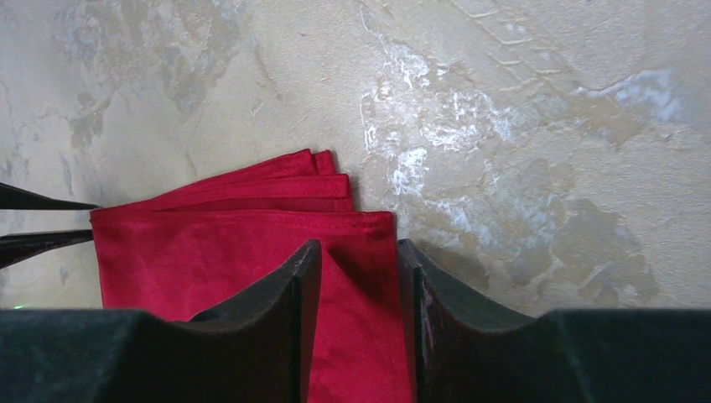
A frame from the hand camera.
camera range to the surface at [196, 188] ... 21.6 centimeters
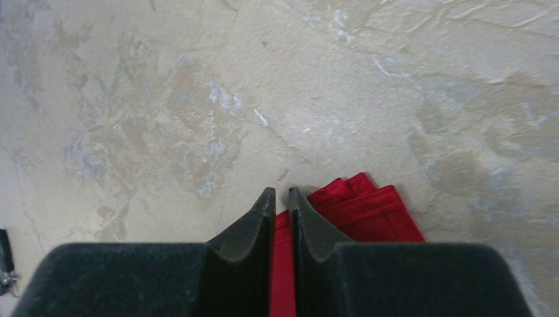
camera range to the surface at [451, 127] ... 11.4 centimeters
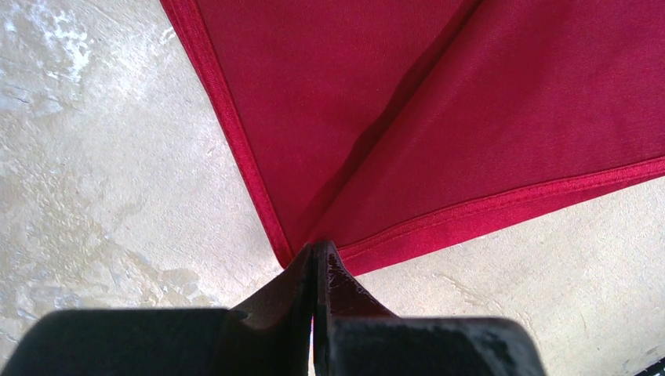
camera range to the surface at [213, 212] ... 15.8 centimeters
